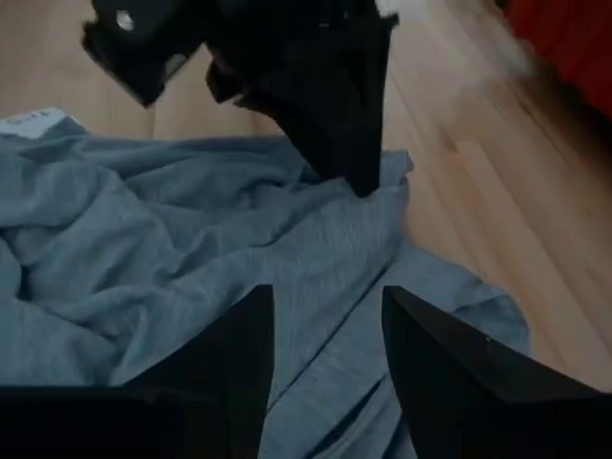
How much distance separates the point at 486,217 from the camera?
290 mm

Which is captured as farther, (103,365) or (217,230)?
(217,230)

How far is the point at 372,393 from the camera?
0.184 metres

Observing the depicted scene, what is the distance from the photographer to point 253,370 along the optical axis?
7.3 centimetres

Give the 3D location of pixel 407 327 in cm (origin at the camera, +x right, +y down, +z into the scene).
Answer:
(2.1, 2.1, 8.8)

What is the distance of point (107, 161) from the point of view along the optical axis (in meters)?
0.237

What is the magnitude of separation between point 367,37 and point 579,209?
231mm

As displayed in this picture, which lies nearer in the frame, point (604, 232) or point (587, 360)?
point (587, 360)

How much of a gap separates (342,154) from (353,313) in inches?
2.98

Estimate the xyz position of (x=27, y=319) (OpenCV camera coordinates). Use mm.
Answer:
(-124, 40, 177)

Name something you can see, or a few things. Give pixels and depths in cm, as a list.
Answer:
- cloth (325, 300): 20.1 cm

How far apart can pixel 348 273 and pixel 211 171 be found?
0.114 m

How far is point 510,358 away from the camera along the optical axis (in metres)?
0.068

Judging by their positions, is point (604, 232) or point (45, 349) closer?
point (45, 349)

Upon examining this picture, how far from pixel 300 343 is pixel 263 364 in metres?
0.109

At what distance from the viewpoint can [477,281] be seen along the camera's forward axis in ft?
0.730

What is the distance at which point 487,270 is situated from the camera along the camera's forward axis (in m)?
0.264

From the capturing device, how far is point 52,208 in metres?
0.211
